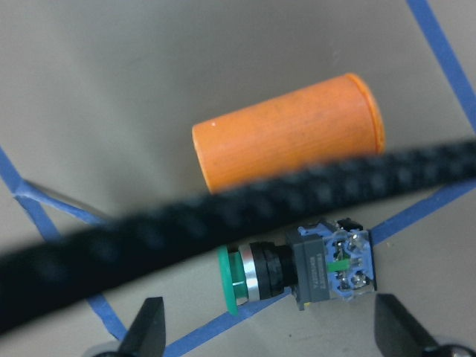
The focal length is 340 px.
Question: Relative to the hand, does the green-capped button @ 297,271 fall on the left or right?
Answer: right

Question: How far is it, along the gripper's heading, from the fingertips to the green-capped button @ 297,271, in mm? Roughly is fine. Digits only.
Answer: 12

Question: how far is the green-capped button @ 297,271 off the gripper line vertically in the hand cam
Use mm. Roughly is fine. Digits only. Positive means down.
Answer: -11

